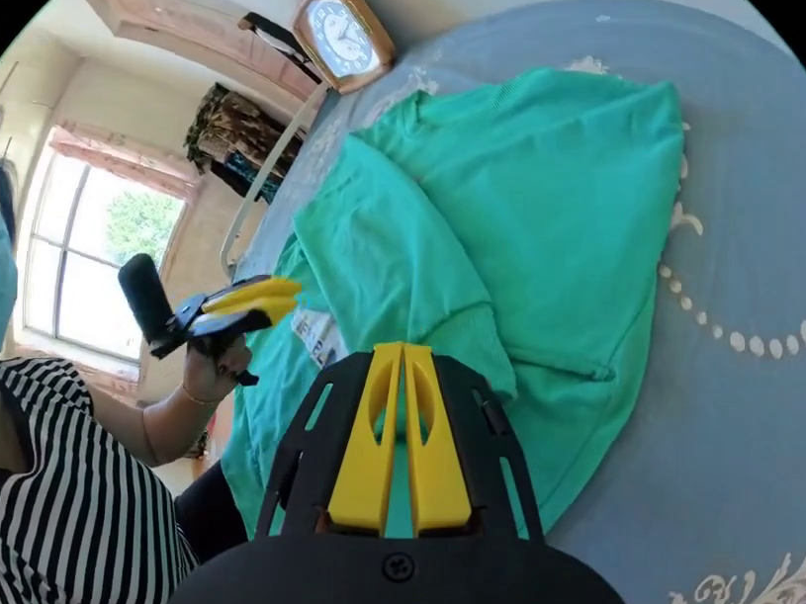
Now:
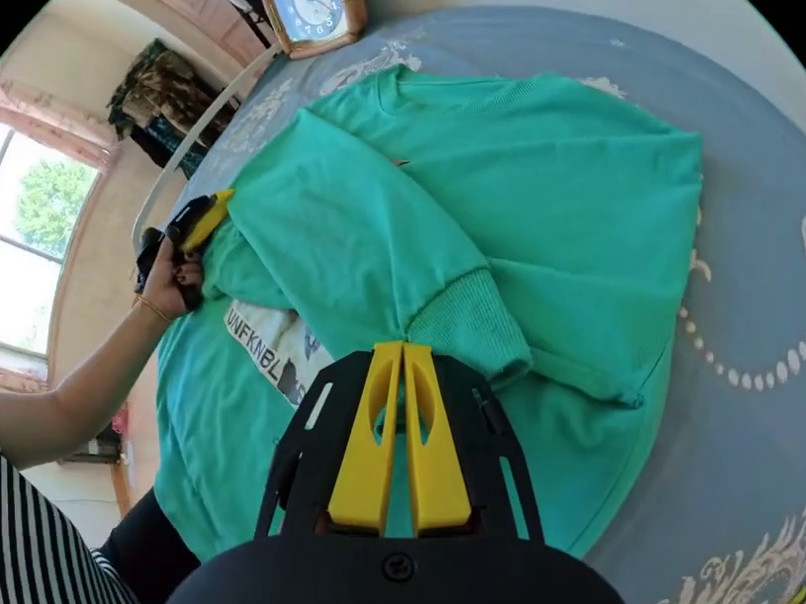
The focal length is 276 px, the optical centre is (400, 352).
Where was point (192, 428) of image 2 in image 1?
[259, 408]
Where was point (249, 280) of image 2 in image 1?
[307, 291]
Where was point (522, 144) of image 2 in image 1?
[507, 144]
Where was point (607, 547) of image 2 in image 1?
[578, 530]
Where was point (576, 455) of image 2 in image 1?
[536, 418]
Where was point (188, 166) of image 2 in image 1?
[268, 195]
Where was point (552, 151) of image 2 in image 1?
[531, 143]
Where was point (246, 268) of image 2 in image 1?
[305, 282]
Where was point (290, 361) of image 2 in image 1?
[332, 349]
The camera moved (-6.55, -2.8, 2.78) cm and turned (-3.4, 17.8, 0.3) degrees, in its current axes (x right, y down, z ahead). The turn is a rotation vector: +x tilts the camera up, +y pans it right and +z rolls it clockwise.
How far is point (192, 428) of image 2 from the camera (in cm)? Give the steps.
In image 1: (259, 408)
Lens distortion: too large to triangulate
Depth by eye: about 28.5 cm
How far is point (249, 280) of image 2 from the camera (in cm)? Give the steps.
In image 1: (307, 291)
Lens distortion: too large to triangulate
Depth by eye: about 26.7 cm
